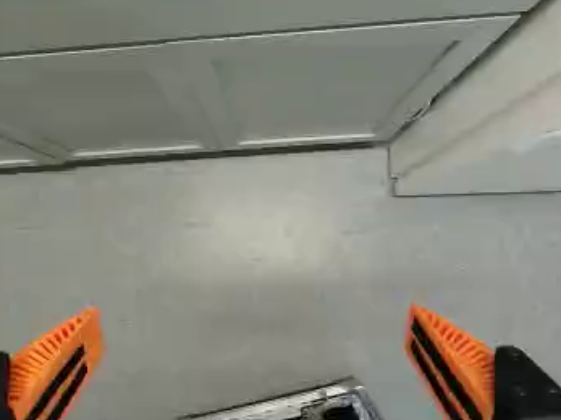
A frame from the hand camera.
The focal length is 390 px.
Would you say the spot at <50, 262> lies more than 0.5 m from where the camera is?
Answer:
Yes.
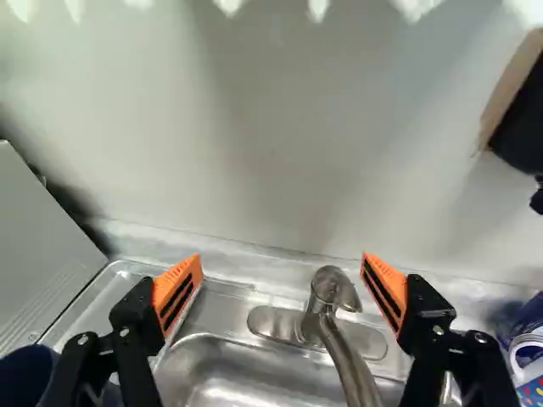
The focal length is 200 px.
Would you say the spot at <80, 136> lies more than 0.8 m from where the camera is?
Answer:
No.
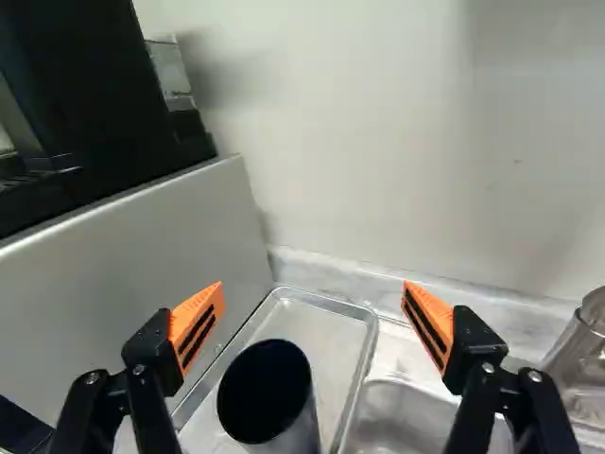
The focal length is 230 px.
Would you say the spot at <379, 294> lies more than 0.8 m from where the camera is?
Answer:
No.
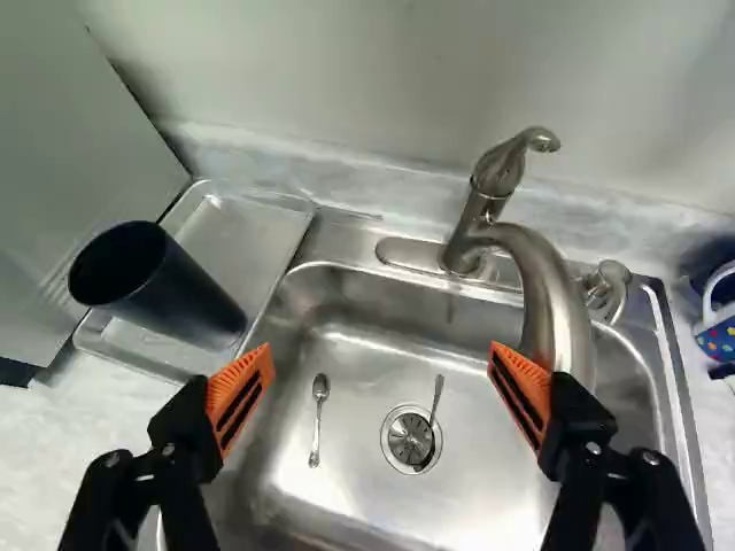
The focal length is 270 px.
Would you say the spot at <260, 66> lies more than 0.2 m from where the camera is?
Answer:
Yes.
